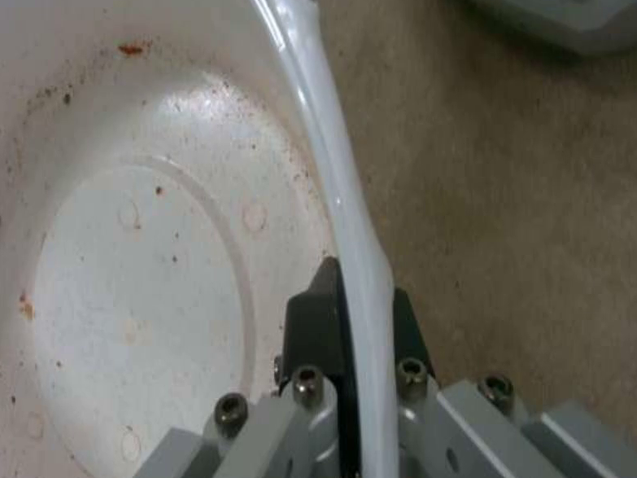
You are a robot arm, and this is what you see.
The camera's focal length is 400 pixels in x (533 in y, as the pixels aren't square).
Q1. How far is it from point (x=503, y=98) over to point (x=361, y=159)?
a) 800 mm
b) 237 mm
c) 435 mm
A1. b) 237 mm

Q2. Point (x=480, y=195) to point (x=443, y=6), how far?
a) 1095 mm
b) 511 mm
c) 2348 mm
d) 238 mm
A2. d) 238 mm

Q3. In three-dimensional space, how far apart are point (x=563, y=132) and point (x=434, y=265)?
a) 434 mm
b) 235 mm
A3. b) 235 mm

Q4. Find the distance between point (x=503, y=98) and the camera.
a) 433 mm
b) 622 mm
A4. b) 622 mm

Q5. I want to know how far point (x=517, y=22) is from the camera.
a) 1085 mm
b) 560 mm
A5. b) 560 mm

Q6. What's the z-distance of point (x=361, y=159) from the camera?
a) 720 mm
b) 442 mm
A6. a) 720 mm

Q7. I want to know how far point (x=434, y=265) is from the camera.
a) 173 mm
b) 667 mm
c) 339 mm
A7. b) 667 mm

